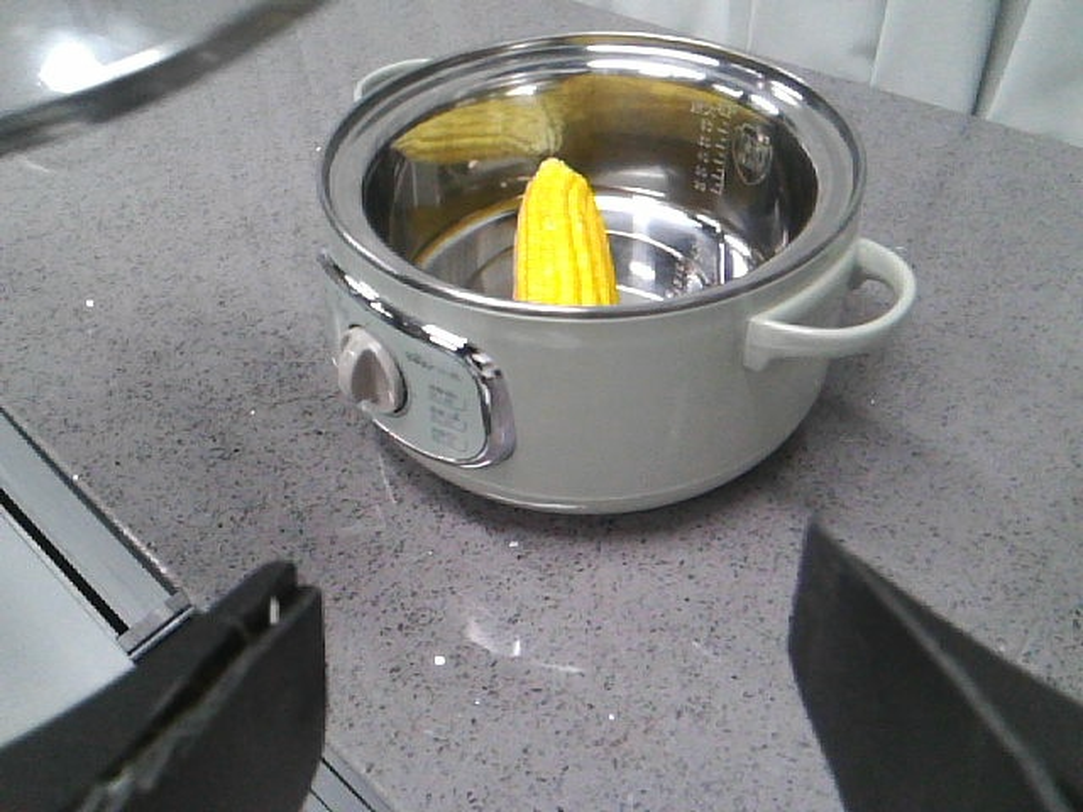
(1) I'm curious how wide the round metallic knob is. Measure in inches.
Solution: Something like 1.4 in.
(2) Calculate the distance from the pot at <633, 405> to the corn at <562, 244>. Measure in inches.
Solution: Approximately 4.0 in.
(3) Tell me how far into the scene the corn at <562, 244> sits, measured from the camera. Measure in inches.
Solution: Looks like 15.2 in.
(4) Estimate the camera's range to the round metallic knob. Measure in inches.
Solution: It's roughly 13.6 in from the lens.
